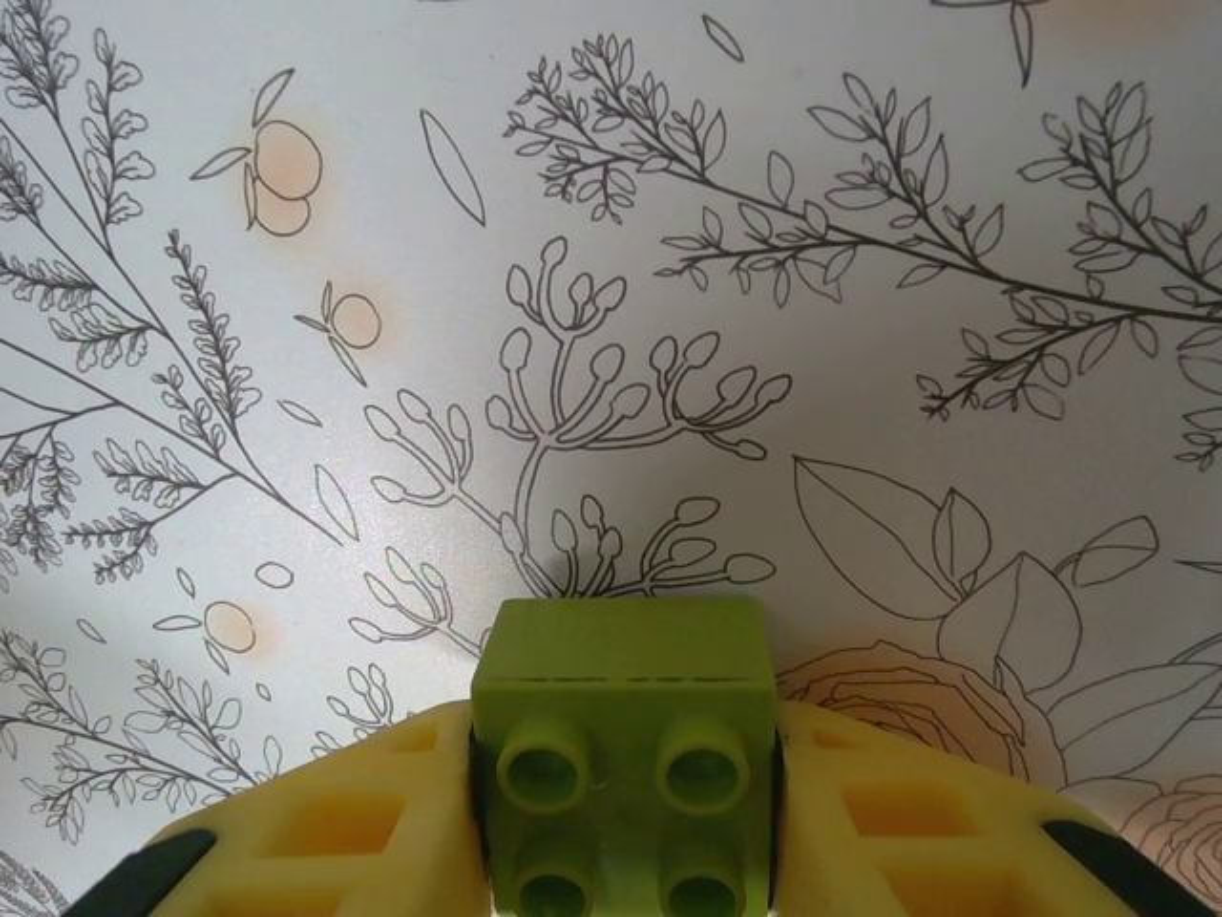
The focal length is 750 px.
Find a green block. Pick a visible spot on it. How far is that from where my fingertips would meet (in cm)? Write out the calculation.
Where the fingertips would meet: at (626, 741), depth ≈ 9.3 cm
Green block: at (625, 711), depth ≈ 7.6 cm
Ahead = object depth − fingertip depth = 7.6 − 9.3 = -1.7 cm
Right of the fingertips ≈ 0.0 cm
Down from the fingertips ≈ -1.0 cm
Straight-line distance = √(ahead² + right² + down²) = √((-1.7)² + 0.0² + (-1.0)²) = 2.0 cm
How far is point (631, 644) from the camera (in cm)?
8.3
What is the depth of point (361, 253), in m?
0.091
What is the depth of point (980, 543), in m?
0.085
